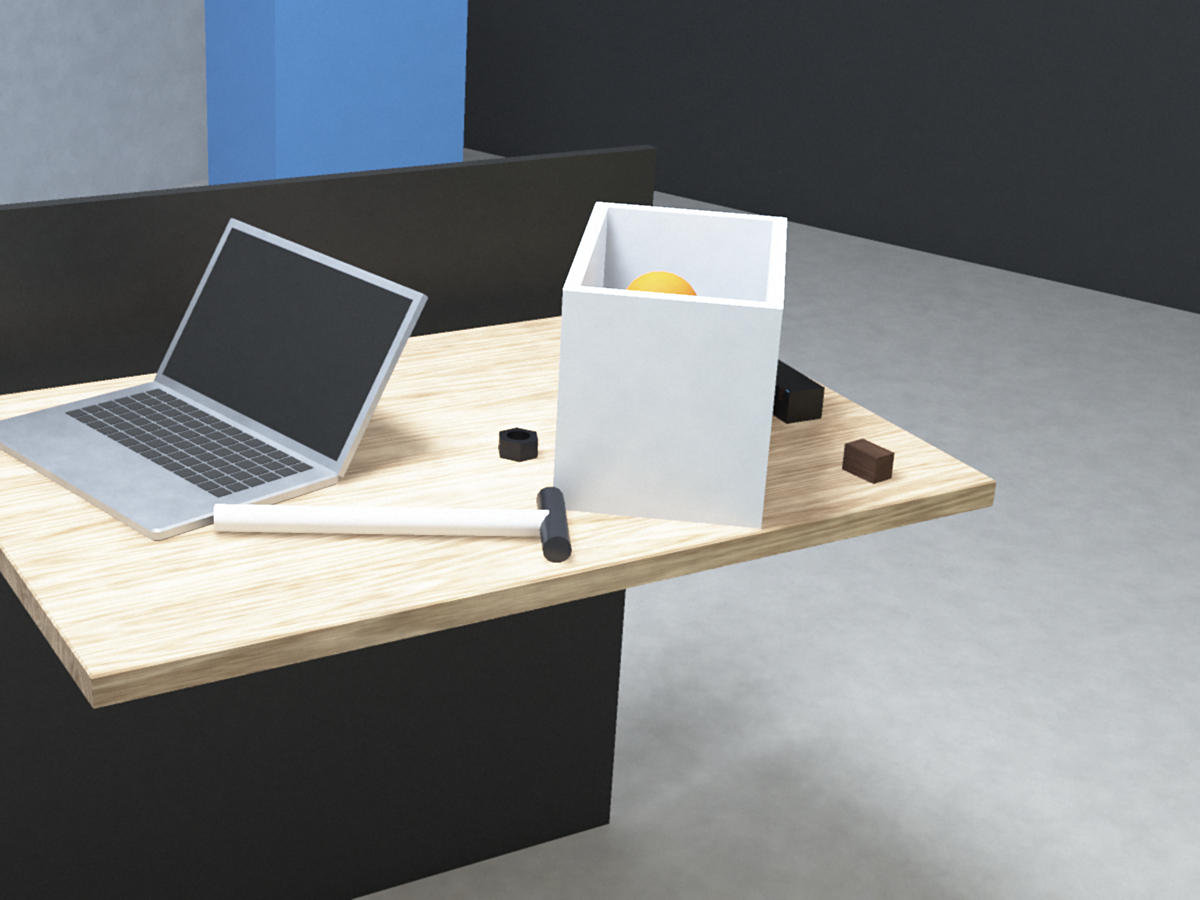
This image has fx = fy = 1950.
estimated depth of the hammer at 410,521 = 1.77 m.
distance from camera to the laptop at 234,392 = 2.00 m.
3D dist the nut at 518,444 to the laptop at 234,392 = 0.30 m.
